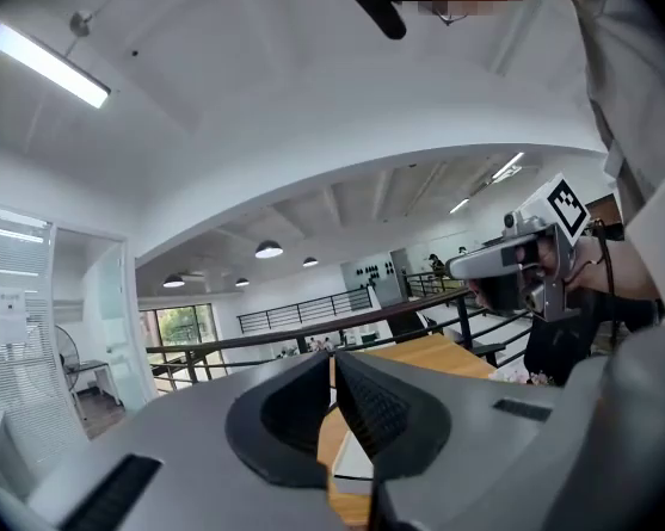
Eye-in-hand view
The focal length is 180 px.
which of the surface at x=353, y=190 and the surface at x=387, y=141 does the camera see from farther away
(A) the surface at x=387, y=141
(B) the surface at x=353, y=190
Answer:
B
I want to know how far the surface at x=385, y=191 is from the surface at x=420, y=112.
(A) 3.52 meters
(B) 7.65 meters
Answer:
A
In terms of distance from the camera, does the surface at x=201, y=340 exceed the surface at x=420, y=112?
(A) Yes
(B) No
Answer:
A
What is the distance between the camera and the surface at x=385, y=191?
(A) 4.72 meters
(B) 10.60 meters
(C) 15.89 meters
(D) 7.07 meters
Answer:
A
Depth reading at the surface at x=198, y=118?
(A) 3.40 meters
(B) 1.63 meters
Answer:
B
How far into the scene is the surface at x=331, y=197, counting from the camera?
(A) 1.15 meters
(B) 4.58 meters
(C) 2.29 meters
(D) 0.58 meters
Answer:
B
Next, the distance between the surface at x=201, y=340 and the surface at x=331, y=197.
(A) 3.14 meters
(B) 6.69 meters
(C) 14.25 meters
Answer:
B
